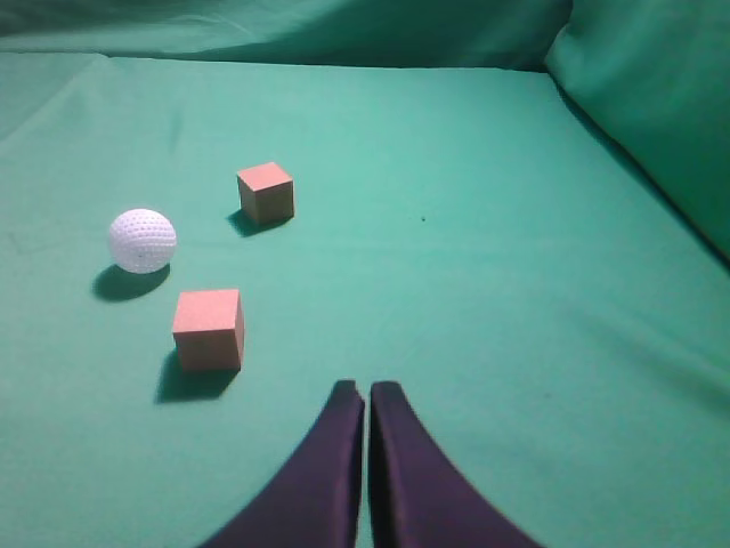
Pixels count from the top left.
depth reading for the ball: 0.326m
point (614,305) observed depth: 0.334m
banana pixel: Not in view
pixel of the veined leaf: Can't see any veined leaf
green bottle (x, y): No green bottle in view
